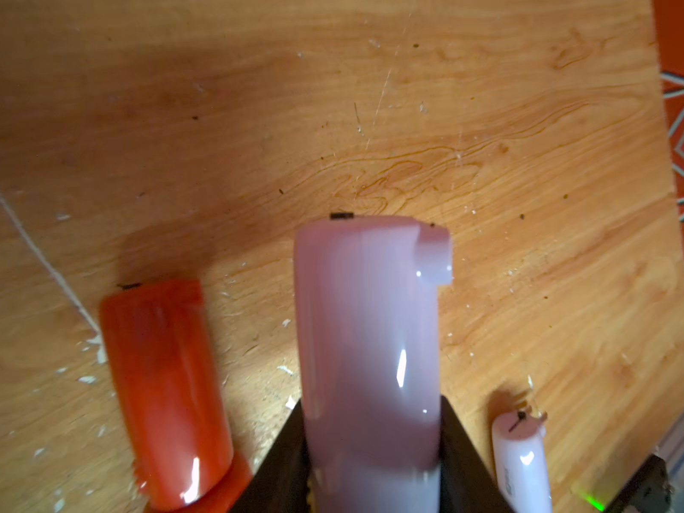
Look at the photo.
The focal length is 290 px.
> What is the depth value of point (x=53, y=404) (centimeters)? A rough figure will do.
15 centimeters
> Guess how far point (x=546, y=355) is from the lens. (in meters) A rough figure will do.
0.25 meters
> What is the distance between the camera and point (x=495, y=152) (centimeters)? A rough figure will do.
22 centimeters
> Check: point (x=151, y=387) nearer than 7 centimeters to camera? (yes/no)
no
